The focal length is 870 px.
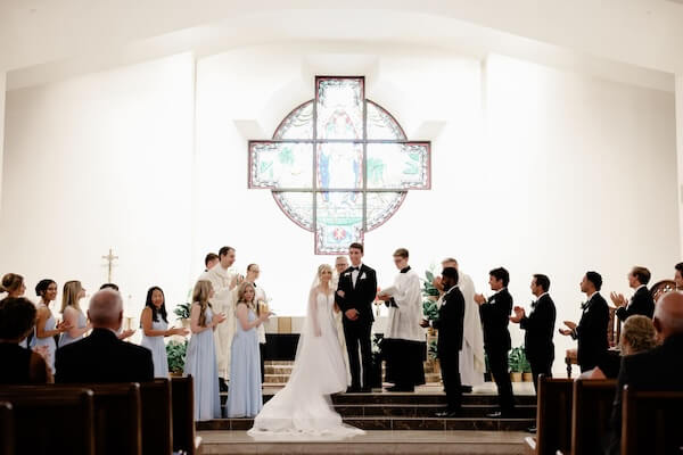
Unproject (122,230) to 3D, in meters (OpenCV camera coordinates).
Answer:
(-3.07, 0.04, 12.16)

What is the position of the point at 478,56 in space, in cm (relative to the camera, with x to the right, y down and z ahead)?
(218, -272, 1376)

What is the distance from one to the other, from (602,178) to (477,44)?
2929mm

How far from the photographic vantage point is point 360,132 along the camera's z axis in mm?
14891

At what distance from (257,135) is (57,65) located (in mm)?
4149

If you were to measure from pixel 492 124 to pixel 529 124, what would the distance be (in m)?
0.70

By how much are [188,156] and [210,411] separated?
18.7 ft

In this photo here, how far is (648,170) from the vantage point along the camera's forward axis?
452 inches

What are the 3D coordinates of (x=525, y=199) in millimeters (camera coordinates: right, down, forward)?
(2672, -405, 12609)

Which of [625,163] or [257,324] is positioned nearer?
[257,324]

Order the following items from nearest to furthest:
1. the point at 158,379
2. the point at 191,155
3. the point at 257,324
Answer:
the point at 158,379 < the point at 257,324 < the point at 191,155

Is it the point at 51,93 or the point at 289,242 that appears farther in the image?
the point at 289,242

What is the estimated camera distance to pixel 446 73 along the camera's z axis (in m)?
13.9

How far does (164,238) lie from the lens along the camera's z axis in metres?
12.7

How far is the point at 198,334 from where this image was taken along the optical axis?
8523mm

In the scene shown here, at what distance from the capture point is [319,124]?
1490 centimetres

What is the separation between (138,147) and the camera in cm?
1266

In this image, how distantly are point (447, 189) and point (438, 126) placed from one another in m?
1.06

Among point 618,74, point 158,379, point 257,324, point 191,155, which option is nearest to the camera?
point 158,379

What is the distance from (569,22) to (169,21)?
4.97 metres

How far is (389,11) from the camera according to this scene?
12383 millimetres

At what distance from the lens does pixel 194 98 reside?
541 inches

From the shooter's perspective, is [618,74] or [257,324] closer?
[257,324]
